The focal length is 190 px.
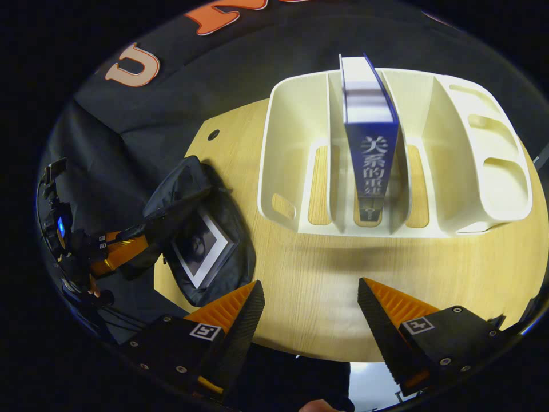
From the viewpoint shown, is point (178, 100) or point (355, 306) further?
point (178, 100)

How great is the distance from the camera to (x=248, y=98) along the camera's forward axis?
1.778 ft

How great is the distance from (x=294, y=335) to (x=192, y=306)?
32.9 cm

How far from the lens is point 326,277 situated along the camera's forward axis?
26.4 centimetres

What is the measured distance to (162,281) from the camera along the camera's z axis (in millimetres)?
528

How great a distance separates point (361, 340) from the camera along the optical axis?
19.1 cm

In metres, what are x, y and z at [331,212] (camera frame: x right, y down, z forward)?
(0.061, 0.008, 0.190)

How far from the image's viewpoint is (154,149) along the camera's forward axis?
803 millimetres

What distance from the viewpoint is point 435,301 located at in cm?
15.6

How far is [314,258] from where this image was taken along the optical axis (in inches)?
11.26

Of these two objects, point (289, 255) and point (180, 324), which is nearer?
point (180, 324)

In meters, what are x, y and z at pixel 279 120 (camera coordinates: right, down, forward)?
(0.003, -0.142, 0.243)

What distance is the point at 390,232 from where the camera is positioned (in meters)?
0.234

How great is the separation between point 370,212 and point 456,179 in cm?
13.7

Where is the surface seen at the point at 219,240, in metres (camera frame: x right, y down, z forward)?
(-0.113, 0.078, 0.357)

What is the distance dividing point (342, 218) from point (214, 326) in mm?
242

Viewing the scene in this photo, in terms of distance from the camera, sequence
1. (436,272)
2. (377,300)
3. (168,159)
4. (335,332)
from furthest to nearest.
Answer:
(168,159)
(335,332)
(436,272)
(377,300)

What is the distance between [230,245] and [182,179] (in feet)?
0.899

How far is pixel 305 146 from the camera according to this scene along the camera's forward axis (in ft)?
1.093

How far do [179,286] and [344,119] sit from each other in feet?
1.743

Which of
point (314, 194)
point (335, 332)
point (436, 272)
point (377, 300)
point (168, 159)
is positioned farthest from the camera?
point (168, 159)

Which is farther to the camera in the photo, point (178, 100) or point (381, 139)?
point (178, 100)

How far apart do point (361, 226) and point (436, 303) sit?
0.199 m
